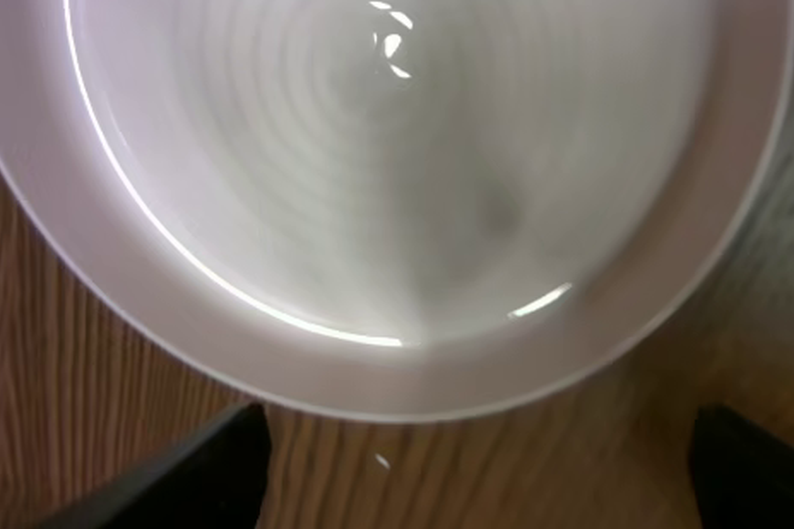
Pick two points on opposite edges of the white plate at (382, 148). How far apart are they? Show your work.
Real span ≈ 19.2 cm
Edges: (5, 173), (760, 173)
Apparent span = 760 - 5 = 755 px
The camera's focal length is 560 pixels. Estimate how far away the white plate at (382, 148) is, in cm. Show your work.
Depth = focal length × real span / apparent span = 560 × 19.2 / 755 = 14.2 cm
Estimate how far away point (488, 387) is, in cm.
15.7
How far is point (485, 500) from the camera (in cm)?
19.1
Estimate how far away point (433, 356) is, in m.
0.168
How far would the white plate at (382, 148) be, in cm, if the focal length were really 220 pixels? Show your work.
Depth = focal length × real span / apparent span = 220 × 19.2 / 755 = 5.6 cm
